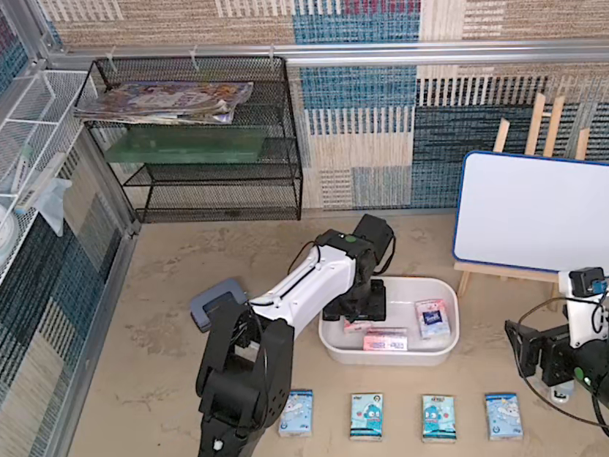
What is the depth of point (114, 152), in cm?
93.7
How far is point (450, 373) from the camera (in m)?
0.968
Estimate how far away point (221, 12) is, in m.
0.908
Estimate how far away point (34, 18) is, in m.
0.892
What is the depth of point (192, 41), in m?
0.948
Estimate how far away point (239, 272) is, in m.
1.135
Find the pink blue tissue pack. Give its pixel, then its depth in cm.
(433, 321), 101.5 cm
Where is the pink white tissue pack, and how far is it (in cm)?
(372, 342), 92.7 cm
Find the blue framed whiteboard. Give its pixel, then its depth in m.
(510, 209), 0.954 m
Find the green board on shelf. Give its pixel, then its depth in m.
(135, 143), 1.017 m
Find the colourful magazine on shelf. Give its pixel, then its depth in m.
(187, 102), 0.872 m
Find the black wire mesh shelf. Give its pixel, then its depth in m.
(202, 138), 1.085 m
